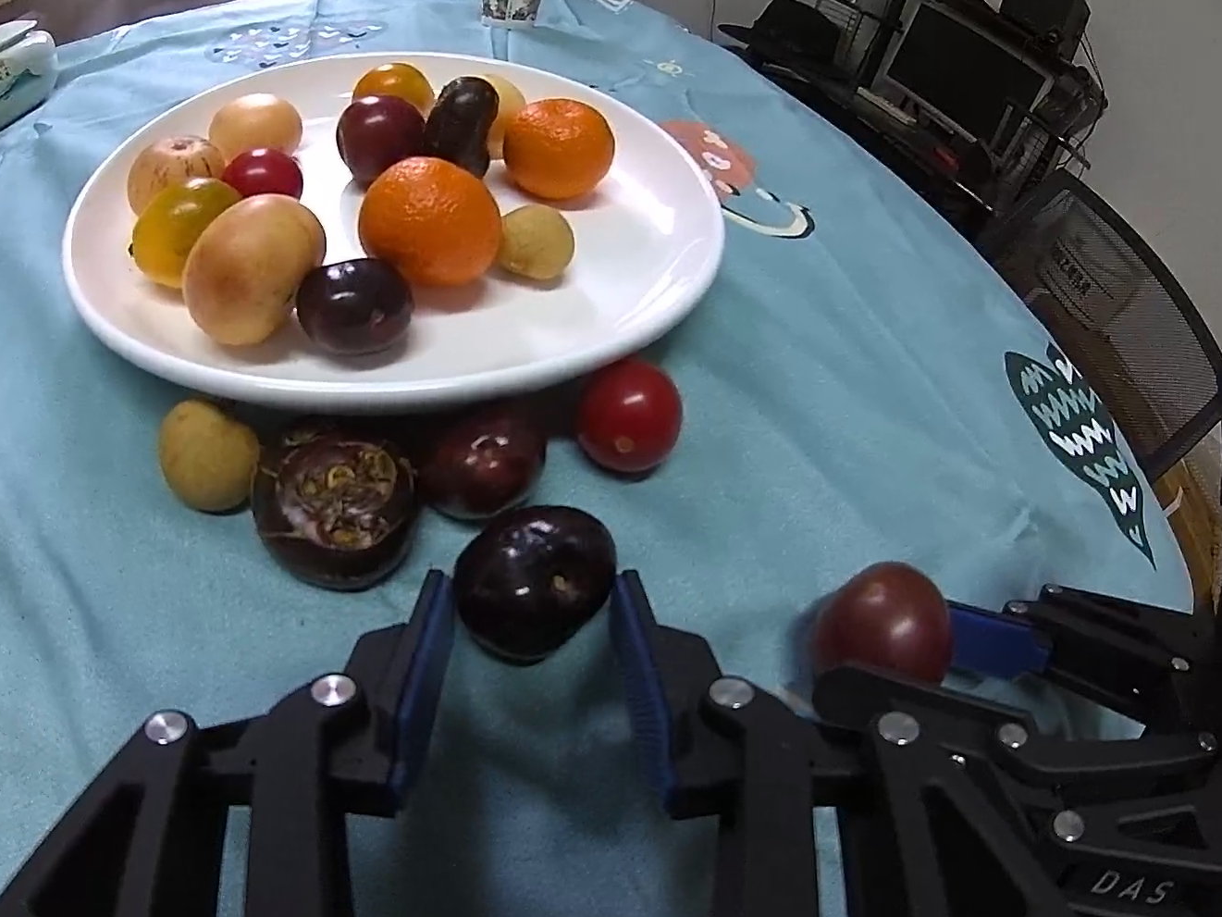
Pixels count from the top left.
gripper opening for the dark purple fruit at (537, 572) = 4 centimeters
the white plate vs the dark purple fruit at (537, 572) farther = the white plate
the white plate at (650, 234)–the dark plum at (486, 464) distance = 14 centimeters
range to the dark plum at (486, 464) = 13 centimeters
